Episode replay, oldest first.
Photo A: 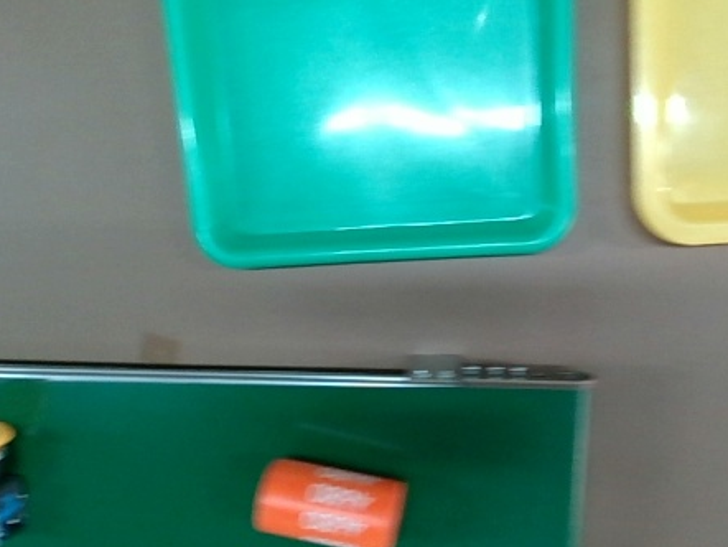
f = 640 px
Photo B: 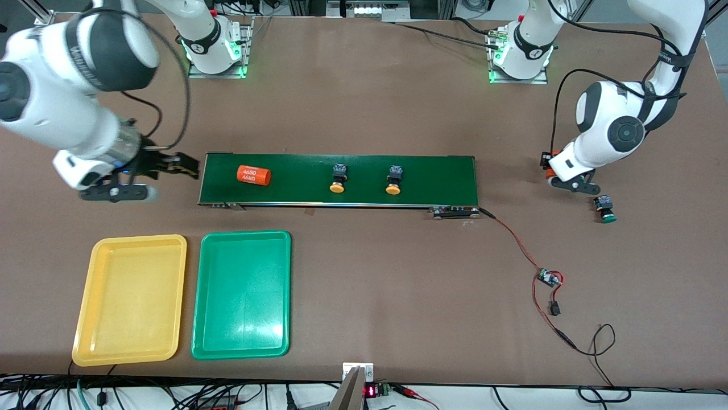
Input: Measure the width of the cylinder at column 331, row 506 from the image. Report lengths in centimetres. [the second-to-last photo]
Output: 4.7
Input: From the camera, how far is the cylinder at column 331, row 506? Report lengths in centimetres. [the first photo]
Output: 39.0
